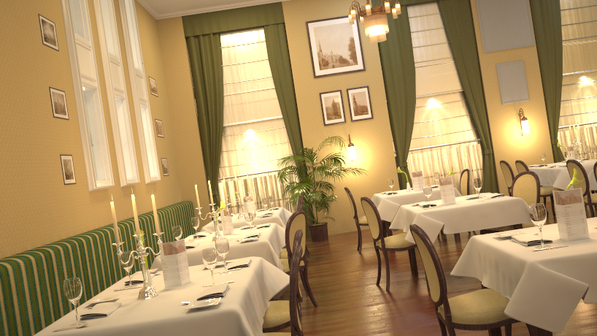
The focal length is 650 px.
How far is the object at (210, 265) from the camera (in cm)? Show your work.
Edge pixels: (208, 247), (213, 284)
Real size ≈ 21.2 cm
Apparent size = √((213 - 208)² + (284 - 247)²) = 37 px
Distance = focal length · real size / apparent size = 650 · 21.2 / 37 = 372.4 cm
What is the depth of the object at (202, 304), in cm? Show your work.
Edge pixels: (188, 307), (221, 301)
Real size ≈ 16.2 cm
Apparent size = √((221 - 188)² + (307 - 301)²) = 34 px
Distance = focal length · real size / apparent size = 650 · 16.2 / 34 = 309.7 cm
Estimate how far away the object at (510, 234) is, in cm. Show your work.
Edge pixels: (493, 237), (522, 230)
Real size ≈ 18.1 cm
Apparent size = √((522 - 493)² + (237 - 230)²) = 30 px
Distance = focal length · real size / apparent size = 650 · 18.1 / 30 = 392.2 cm
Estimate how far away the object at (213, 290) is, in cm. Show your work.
Edge pixels: (196, 299), (229, 283)
Real size ≈ 19.4 cm
Apparent size = √((229 - 196)² + (299 - 283)²) = 37 px
Distance = focal length · real size / apparent size = 650 · 19.4 / 37 = 340.8 cm
